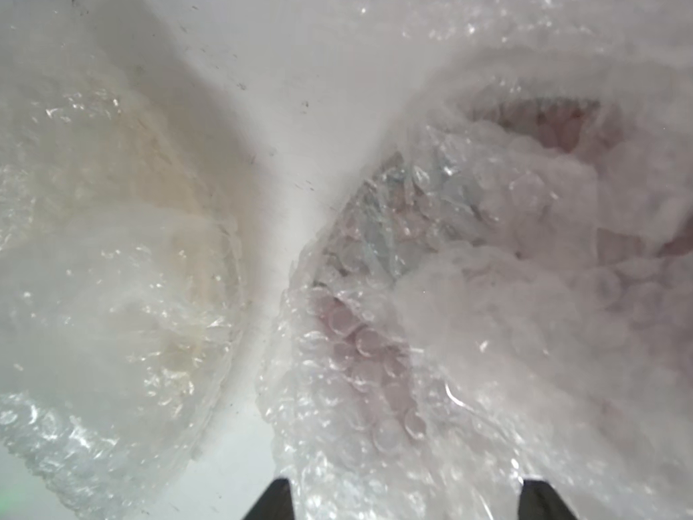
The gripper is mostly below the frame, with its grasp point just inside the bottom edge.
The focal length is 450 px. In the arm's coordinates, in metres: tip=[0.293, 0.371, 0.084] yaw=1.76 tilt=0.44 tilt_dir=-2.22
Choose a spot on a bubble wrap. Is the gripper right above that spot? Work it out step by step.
Bubble wrap: at (34, 221)
Where the gripper would land: (440, 420)
Error right in the picture ≈ -0.148 m
Error up in the picture ≈ 0.051 m
Picture right, in the arm's axes = (cos(yaw), sin(yaw)) = (cos(1.76), sin(1.76)) = (-0.188, 0.982)
Picture up, in the arm's axes = (-sin(yaw), cos(yaw)) = (-0.982, -0.188)
Move = error right · picture right + error up · picture up = -0.148 · (-0.188, 0.982) + 0.051 · (-0.982, -0.188) = (-0.022, -0.155) m
Target = tip + move = (0.293, 0.371) + (-0.022, -0.155) = (0.271, 0.216) m
Distance to move = √((-0.022)² + (-0.155)²) = 0.157 m
Lined up (within 0.02 m)? 0.157 ≥ 0.02, so no
